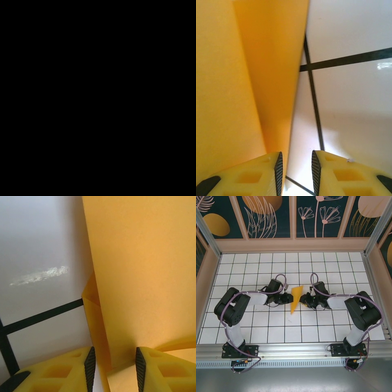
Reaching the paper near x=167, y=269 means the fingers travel 0.033 m to the right, 0.041 m up and 0.030 m forward.
